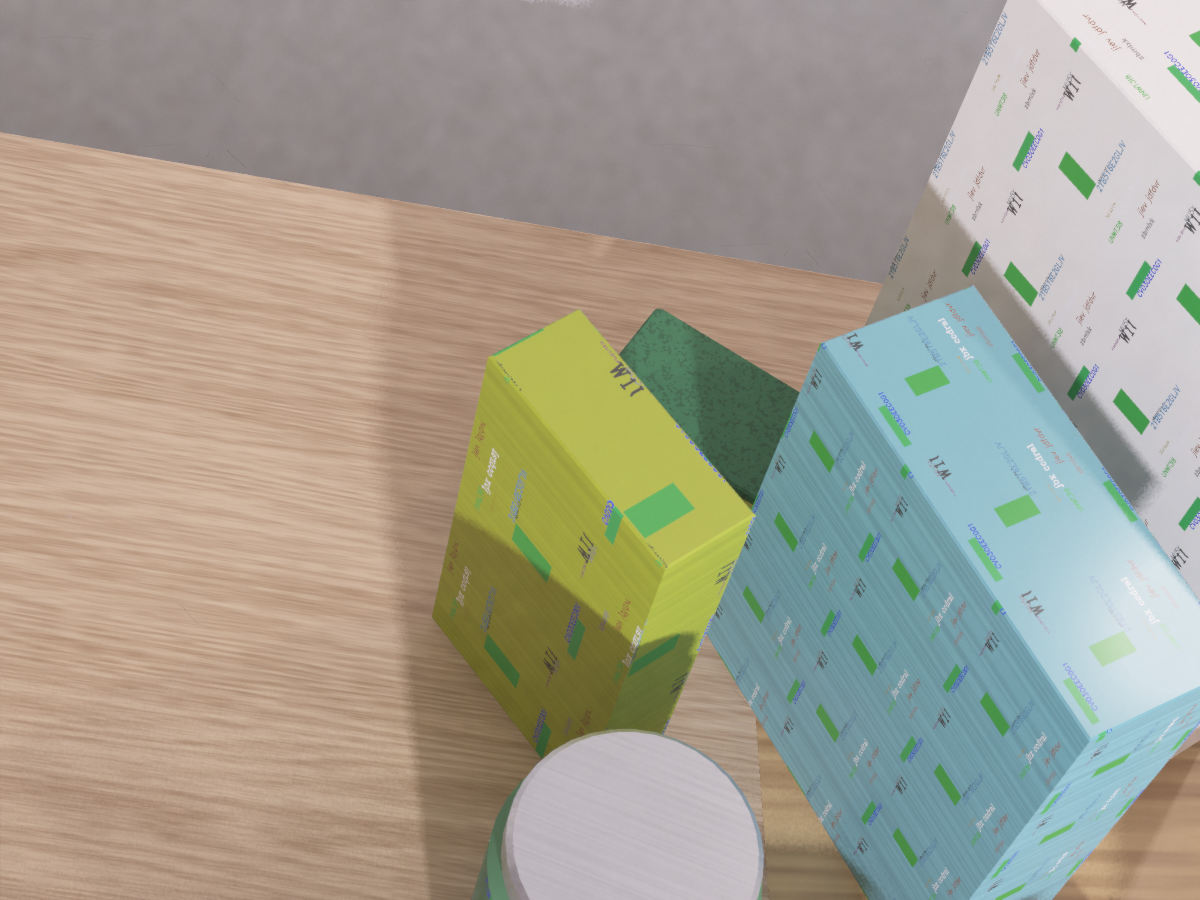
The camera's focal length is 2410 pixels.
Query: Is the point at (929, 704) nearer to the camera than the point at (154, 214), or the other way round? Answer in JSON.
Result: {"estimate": "point at (929, 704)"}
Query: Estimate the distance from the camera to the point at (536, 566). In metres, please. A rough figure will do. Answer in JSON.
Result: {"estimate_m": 0.84}
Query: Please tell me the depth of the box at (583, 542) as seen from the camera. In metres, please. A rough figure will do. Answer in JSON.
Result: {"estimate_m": 0.80}
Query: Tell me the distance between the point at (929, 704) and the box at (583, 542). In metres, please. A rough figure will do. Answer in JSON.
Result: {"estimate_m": 0.13}
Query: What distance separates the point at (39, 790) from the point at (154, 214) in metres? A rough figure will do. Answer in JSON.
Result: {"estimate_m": 0.27}
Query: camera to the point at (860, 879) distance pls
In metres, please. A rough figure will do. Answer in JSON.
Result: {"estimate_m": 0.91}
